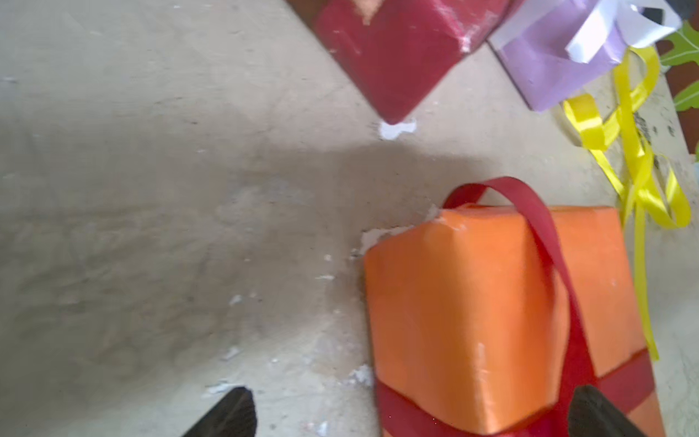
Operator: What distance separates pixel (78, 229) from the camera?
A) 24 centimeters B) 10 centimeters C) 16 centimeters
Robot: C
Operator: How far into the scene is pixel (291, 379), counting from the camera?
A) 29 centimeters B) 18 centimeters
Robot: B
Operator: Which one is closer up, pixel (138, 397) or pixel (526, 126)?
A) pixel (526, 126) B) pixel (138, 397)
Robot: B
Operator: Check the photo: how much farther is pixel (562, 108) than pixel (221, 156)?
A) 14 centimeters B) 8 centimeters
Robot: A
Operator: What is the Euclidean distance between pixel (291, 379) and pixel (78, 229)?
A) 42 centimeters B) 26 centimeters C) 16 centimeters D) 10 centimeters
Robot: D
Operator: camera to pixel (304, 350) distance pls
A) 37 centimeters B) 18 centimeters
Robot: B
